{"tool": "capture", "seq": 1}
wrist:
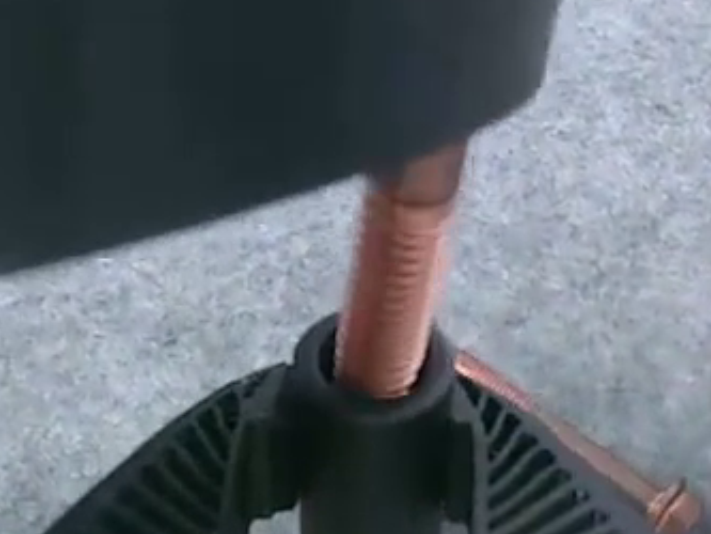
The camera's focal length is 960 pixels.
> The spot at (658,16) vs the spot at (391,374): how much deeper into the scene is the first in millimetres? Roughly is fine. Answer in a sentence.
That's about 228 mm.
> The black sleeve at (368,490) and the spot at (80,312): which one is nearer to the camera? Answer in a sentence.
Pretty sure it's the black sleeve at (368,490).
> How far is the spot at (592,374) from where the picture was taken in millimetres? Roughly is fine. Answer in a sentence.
I'd say 260 mm.
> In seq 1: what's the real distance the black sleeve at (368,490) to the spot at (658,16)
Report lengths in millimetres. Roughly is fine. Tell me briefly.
Just about 274 mm.
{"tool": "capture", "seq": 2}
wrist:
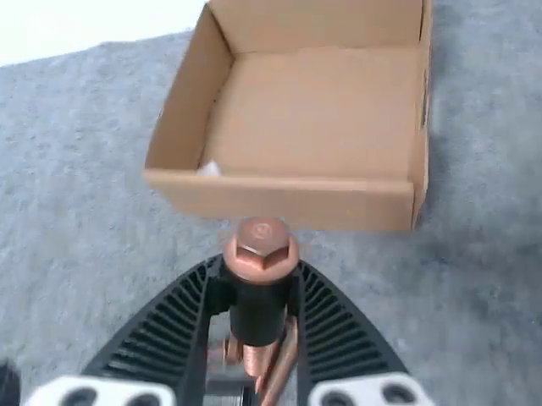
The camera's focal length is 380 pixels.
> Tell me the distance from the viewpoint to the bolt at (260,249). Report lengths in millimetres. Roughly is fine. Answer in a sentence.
The bolt at (260,249) sits about 110 mm away.
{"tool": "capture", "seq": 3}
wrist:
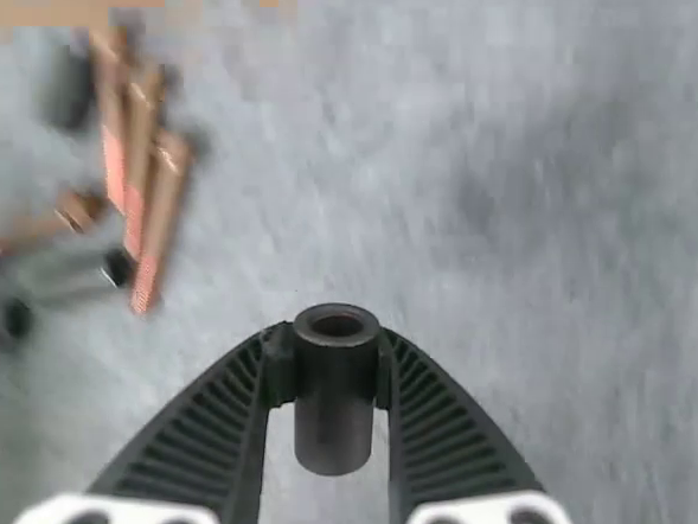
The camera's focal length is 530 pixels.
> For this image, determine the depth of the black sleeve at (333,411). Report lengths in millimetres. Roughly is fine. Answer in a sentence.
Its depth is about 123 mm.
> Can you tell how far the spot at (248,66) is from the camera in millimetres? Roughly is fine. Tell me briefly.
Approximately 228 mm.
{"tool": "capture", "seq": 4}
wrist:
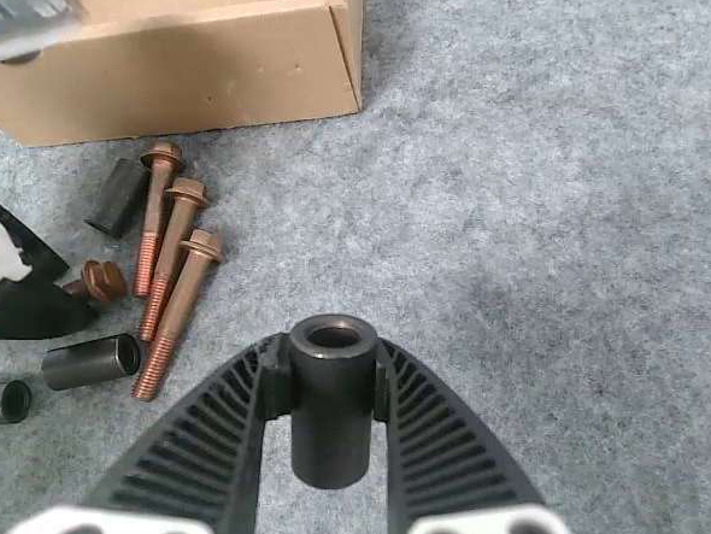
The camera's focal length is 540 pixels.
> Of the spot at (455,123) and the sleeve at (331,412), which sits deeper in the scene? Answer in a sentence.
The farther one is the spot at (455,123).
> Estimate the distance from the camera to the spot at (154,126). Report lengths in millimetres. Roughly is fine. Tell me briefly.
Looks like 272 mm.
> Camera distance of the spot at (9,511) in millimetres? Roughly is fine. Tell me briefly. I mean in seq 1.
239 mm.
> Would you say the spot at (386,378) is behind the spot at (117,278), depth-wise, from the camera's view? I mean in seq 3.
no
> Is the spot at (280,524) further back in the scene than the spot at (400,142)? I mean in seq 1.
yes
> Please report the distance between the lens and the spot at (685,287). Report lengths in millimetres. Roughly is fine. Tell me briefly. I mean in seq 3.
Roughly 207 mm from the viewpoint.
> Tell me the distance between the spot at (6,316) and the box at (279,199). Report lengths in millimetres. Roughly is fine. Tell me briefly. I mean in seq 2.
Around 267 mm.
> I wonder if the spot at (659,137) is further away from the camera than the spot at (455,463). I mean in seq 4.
yes
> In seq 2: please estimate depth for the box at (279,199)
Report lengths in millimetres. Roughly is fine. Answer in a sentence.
I'd say 252 mm.
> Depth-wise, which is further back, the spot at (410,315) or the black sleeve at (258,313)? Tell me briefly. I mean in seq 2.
The spot at (410,315), by depth.
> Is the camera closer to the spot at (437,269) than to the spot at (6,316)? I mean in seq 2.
yes
